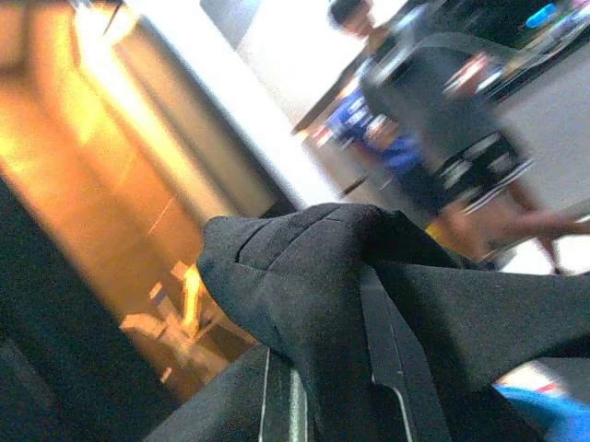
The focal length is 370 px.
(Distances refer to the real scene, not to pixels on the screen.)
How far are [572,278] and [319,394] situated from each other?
0.081 metres

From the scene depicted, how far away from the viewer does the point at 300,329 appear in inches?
2.77

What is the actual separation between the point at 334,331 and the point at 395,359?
0.012 metres

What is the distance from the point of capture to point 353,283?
0.080 metres

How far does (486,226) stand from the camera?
1271 millimetres

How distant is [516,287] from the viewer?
3.87 inches

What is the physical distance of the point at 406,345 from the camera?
7.0cm

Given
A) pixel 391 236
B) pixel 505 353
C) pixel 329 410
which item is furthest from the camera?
pixel 391 236

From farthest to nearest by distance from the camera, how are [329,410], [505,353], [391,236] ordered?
[391,236]
[505,353]
[329,410]

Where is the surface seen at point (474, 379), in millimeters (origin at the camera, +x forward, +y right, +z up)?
(88, 42, -39)

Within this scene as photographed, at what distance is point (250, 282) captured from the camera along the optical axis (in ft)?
0.331

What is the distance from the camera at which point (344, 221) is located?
9.9 centimetres

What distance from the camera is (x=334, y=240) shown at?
0.297 ft

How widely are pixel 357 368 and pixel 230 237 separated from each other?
7.0 centimetres

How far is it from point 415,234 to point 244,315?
61 millimetres

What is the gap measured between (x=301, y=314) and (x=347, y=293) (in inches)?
0.41

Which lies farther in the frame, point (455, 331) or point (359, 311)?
point (455, 331)

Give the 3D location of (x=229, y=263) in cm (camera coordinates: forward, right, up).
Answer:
(11.5, -2.0, -1.5)

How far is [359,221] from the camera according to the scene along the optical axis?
0.334 feet

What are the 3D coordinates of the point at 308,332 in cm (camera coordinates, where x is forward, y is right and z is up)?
(6.9, 0.2, -2.2)

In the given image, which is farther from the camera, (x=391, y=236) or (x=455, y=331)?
(x=391, y=236)

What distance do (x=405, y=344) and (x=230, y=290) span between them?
0.055 m

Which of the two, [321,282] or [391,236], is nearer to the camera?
[321,282]
